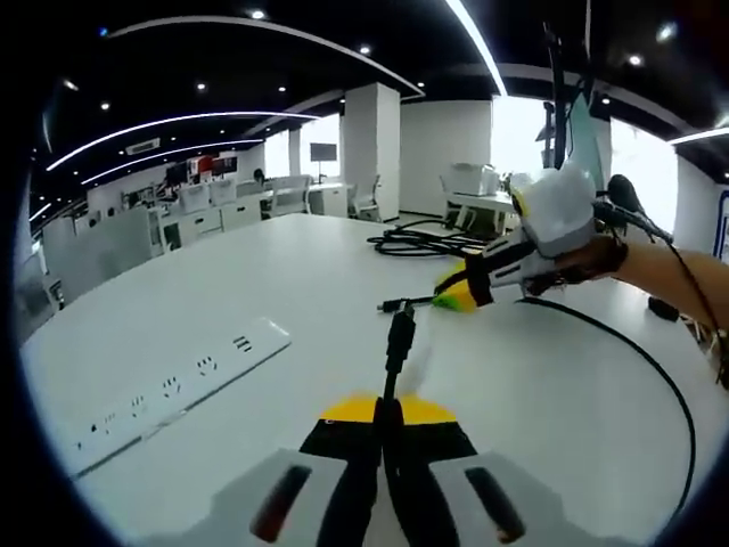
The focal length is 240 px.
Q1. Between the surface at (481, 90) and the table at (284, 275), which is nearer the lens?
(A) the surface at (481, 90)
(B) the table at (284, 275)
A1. B

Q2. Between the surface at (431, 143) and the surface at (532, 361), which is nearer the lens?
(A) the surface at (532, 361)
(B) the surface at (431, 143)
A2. A

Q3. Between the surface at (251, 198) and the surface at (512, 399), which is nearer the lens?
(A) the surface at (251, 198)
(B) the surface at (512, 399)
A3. B

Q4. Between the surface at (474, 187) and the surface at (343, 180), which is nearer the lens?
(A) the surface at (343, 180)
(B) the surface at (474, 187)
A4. B

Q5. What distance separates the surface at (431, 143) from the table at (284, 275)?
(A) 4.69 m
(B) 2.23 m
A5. A

